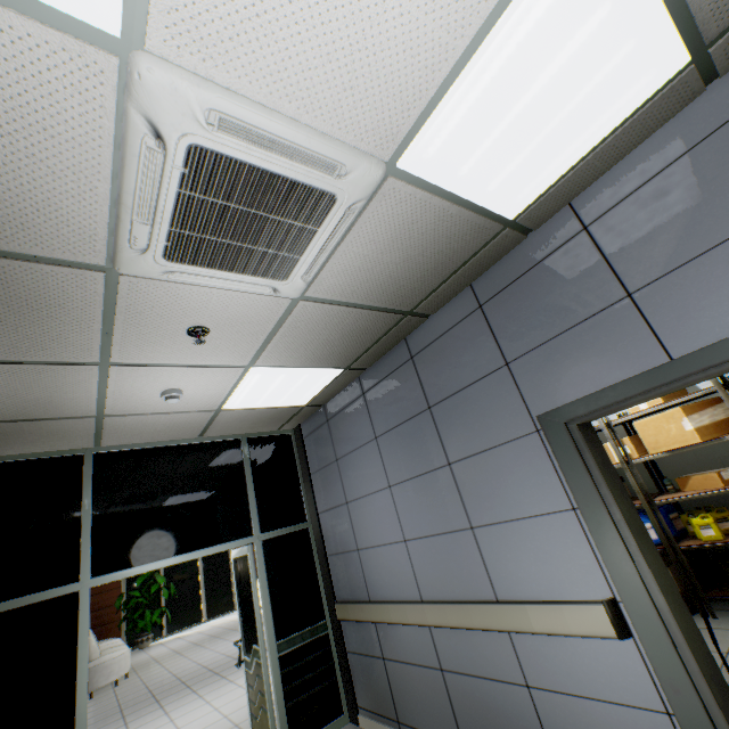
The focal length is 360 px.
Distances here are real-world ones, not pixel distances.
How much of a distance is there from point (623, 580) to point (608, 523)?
11.3 inches

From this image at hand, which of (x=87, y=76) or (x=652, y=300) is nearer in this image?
(x=87, y=76)

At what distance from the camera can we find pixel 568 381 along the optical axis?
7.29 ft

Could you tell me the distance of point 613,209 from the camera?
205 centimetres

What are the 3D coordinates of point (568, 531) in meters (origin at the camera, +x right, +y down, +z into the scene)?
(1.24, 1.01, 2.20)

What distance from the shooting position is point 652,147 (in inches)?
75.4

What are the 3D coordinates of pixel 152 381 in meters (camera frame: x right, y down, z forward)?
(-1.67, 0.13, 2.87)

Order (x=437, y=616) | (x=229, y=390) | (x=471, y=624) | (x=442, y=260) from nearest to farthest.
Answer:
(x=442, y=260) < (x=471, y=624) < (x=437, y=616) < (x=229, y=390)

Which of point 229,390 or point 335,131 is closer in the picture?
point 335,131

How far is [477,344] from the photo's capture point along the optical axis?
2.75 metres

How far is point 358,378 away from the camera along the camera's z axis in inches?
156

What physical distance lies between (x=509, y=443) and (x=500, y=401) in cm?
30

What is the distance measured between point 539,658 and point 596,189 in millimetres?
2916

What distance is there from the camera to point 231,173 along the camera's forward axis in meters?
1.44

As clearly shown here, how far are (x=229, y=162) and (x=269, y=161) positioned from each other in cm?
15

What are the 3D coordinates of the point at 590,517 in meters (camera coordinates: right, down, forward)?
(1.29, 0.88, 2.08)

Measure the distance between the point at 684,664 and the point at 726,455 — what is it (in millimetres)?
3817

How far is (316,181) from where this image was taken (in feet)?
5.16

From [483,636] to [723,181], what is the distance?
10.2 feet

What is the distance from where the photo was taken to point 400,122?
4.90 ft

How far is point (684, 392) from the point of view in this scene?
4508 mm

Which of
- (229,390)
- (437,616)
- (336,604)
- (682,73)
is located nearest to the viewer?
(682,73)

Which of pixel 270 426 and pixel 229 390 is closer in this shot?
pixel 229 390
